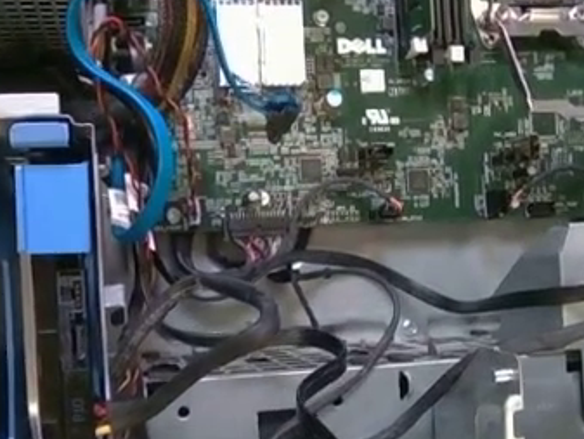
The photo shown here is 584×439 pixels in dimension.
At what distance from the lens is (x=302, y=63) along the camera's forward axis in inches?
14.03

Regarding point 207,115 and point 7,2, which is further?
point 207,115

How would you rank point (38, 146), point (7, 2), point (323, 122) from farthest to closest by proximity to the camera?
point (323, 122)
point (7, 2)
point (38, 146)

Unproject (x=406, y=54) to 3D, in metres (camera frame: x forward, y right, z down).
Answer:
(0.373, 0.057, -0.084)

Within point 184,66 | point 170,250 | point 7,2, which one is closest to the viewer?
point 7,2

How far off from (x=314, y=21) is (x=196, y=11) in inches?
3.82

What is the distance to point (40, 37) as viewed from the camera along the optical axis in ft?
0.936

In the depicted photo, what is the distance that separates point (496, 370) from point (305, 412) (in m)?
0.075

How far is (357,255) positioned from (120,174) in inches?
5.66

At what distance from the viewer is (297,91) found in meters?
0.360

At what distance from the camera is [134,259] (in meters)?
0.279

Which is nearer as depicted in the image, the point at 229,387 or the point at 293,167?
the point at 229,387

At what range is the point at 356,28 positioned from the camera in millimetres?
372

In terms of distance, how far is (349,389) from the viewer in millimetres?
270

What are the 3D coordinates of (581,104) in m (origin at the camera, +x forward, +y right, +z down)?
(0.406, 0.156, -0.061)

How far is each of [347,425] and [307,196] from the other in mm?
124

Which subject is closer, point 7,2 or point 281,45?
point 7,2

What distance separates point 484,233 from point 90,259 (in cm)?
25.4

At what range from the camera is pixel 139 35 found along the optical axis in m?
0.302

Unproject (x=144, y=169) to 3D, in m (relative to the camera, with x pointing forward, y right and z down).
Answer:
(0.287, -0.062, -0.021)

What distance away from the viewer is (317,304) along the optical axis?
364 mm

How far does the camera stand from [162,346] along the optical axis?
1.101 ft

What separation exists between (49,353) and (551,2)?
332 millimetres
